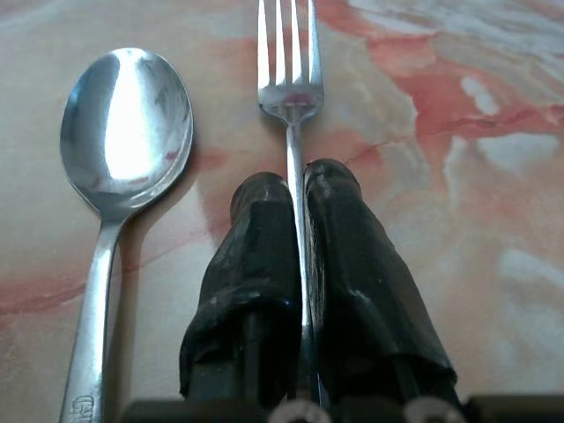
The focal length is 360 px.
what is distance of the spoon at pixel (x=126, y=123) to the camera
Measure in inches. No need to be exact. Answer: Roughly 4 inches from the viewpoint.
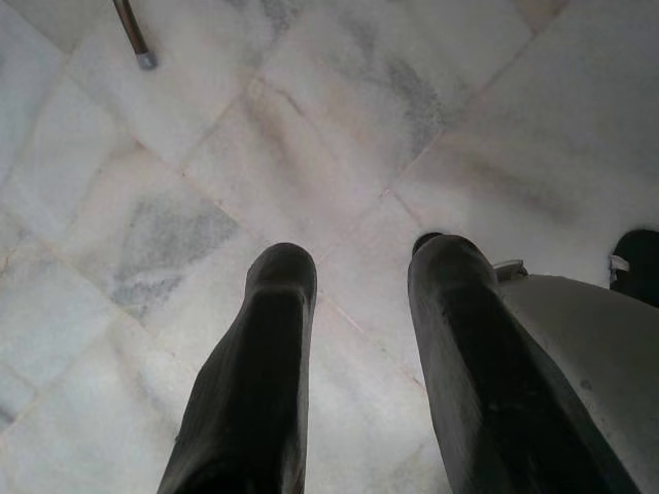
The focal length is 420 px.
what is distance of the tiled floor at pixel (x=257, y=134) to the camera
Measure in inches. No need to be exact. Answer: Roughly 24 inches from the viewpoint.
